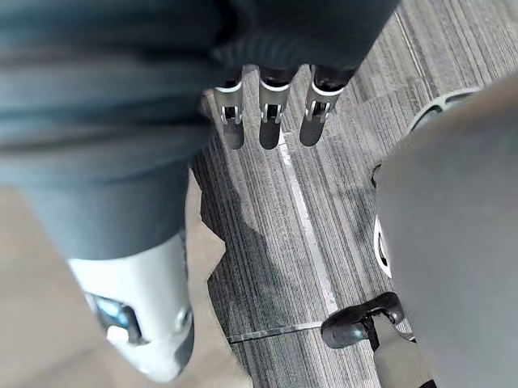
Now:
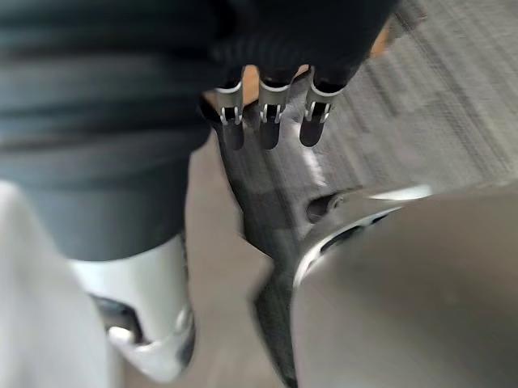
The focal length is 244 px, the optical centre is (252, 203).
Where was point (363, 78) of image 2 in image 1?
hidden
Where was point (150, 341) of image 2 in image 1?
on the gripper
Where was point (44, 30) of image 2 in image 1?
on the gripper
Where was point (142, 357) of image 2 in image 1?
on the gripper
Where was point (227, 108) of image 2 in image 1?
on the gripper
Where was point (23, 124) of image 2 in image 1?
on the gripper
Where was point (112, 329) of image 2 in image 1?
on the gripper
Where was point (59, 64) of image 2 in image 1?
on the gripper
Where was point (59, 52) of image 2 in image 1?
on the gripper
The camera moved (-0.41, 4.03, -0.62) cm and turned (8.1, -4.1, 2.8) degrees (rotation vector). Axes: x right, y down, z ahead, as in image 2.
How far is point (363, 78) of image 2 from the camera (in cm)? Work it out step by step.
Match in image 1: hidden, so can't triangulate
Depth by eye ≈ 66.9 cm
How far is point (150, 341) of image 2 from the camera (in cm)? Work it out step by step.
Match in image 1: it moves with the camera, so can't triangulate
Depth by eye ≈ 9.6 cm
